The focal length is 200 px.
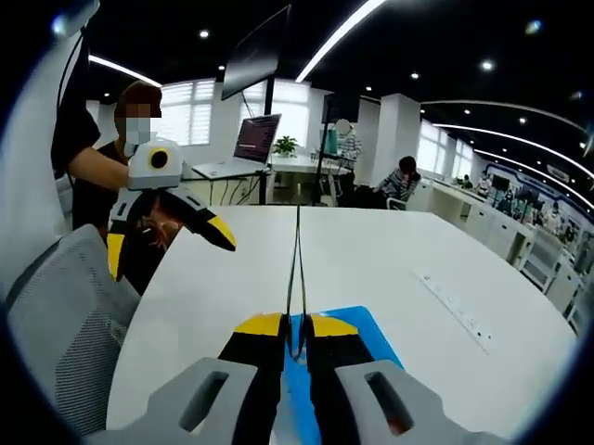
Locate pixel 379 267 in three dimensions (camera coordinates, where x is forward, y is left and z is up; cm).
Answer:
(42.2, -18.8, -9.5)

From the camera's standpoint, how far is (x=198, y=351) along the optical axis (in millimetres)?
192

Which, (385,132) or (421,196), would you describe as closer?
(421,196)

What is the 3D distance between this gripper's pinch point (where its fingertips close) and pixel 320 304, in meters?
0.196

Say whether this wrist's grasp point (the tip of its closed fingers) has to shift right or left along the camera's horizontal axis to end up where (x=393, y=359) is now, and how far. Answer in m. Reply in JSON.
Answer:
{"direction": "right", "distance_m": 0.102}

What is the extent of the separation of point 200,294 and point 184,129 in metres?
4.798

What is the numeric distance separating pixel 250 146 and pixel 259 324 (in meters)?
0.917

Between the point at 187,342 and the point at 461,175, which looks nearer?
the point at 187,342

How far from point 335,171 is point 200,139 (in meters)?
3.412

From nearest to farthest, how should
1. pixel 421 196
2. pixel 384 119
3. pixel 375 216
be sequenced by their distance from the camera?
pixel 375 216
pixel 421 196
pixel 384 119

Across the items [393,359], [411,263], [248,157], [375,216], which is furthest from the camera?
[248,157]

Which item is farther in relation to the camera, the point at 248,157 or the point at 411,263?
the point at 248,157

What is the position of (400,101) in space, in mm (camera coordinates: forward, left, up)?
(3207, -2228, 2725)

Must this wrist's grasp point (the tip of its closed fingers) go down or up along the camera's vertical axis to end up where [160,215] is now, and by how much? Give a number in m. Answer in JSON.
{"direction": "up", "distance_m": 0.077}

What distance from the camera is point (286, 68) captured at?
3.279m

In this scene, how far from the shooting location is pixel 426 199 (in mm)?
2582

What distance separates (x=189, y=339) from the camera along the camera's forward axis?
0.205 meters

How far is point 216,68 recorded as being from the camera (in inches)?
117.03

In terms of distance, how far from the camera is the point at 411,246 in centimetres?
53.7

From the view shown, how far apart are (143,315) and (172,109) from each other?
5095 mm

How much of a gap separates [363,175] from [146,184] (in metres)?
4.860

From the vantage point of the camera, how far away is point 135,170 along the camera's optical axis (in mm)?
166

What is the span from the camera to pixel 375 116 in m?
4.085

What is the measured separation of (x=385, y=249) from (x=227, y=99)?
462.8 centimetres

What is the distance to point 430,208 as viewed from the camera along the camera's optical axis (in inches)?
102.00

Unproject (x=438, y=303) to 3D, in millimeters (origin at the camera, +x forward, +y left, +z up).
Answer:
(303, -287, -158)

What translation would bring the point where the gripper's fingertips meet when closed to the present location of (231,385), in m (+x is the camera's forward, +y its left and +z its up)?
(-0.082, 0.025, 0.012)
